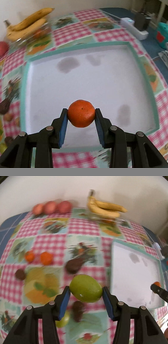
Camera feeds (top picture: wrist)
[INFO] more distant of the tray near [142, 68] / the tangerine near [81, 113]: tray
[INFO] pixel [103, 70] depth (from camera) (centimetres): 22
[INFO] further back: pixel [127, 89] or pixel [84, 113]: pixel [127, 89]
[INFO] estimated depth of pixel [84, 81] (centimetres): 21
